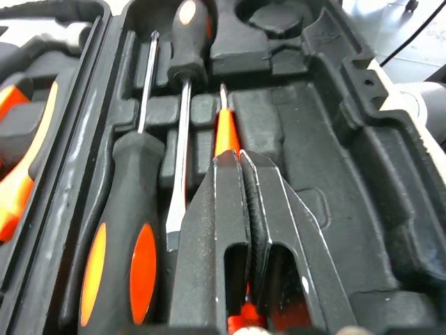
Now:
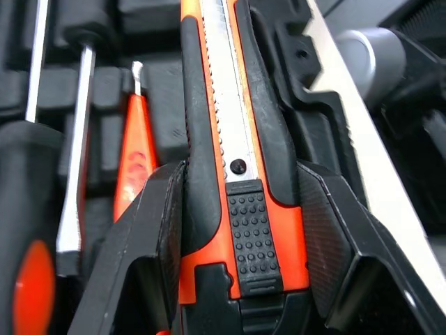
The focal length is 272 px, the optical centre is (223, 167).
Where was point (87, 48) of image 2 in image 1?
[187, 82]
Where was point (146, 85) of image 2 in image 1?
[234, 107]
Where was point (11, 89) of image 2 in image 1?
[127, 111]
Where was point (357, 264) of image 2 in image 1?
on the gripper
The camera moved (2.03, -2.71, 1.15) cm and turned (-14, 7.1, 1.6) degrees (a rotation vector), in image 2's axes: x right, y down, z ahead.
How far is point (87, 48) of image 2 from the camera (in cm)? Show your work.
In image 1: (187, 82)
Lens distortion: small
Corrected for the turn = (187, 82) rotated by (14, -7.1, -1.6) degrees = (142, -1)
Disparity in x = 142 - 87 = 55 px
Pixels from centre = 142 - 223 = -81 px
Depth = (focal length × move right - pixels from centre × move ahead) / disparity = (272 × 2.03 - (-81) × 1.15) / 55 = (552.16 - (-93.15)) / 55 = 645.31 / 55 = 11.7 cm
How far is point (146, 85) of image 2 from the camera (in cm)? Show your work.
In image 1: (234, 107)
Lens distortion: small
Corrected for the turn = (234, 107) rotated by (14, -7.1, -1.6) degrees = (197, 32)
Disparity in y = 32 - 85 = -53 px
Pixels from centre = 32 - 167 = -135 px
Depth = (focal length × move down - pixels from centre × move ahead) / disparity = (272 × (-2.71) - (-135) × 1.15) / (-53) = (-737.12 - (-155.25)) / (-53) = -581.87 / (-53) = 11.0 cm
